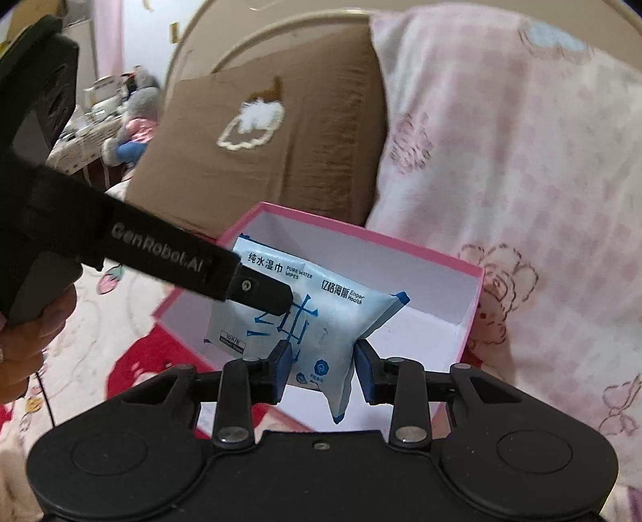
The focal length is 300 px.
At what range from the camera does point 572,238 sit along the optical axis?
200mm

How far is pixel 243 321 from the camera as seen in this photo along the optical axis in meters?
0.15

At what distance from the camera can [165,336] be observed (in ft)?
1.24

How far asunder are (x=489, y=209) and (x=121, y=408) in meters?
0.31

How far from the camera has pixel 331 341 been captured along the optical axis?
0.416ft

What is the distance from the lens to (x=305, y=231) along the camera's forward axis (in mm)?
373

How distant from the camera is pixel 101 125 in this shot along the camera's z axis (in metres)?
0.97

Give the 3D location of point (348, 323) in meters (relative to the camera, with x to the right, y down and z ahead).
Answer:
(0.012, 0.026, 0.126)

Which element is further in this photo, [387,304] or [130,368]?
[130,368]

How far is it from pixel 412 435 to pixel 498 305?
0.892 feet

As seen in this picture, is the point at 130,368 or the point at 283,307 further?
the point at 130,368

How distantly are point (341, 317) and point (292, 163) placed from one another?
0.30 meters

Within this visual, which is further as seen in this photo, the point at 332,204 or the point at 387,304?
the point at 332,204

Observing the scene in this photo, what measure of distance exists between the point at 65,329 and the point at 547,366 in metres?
0.71

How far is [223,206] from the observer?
465mm

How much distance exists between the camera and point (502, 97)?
0.21 meters

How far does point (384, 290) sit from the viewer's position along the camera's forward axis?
367 mm

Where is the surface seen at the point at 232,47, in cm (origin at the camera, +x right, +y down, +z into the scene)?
(-18.9, -46.6, 51.7)

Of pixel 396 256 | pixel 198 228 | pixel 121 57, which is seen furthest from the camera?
pixel 121 57

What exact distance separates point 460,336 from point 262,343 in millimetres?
236

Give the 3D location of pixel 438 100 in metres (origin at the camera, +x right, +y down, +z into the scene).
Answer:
(0.113, -0.158, 0.248)

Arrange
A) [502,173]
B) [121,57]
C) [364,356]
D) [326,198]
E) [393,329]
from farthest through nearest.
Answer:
1. [121,57]
2. [326,198]
3. [393,329]
4. [502,173]
5. [364,356]

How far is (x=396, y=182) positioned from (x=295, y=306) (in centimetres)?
23.9
